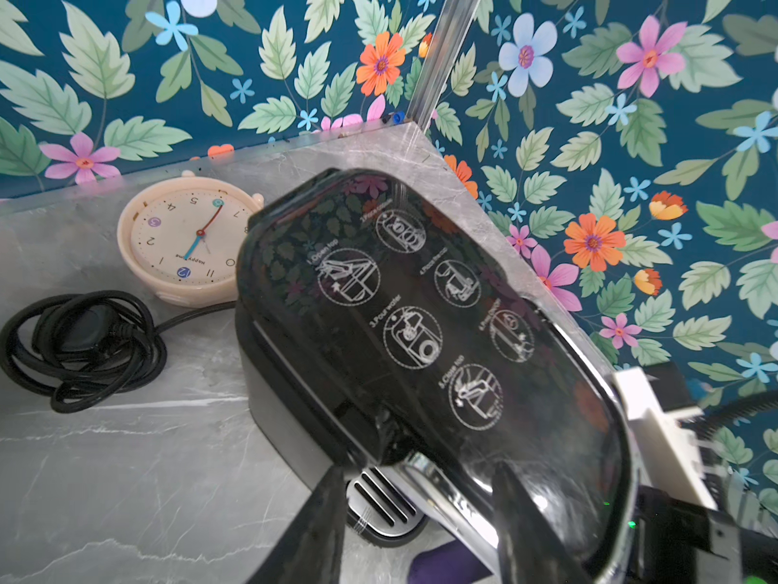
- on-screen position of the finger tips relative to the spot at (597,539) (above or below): above
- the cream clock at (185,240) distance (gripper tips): 33.1cm
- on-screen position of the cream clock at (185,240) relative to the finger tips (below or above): above
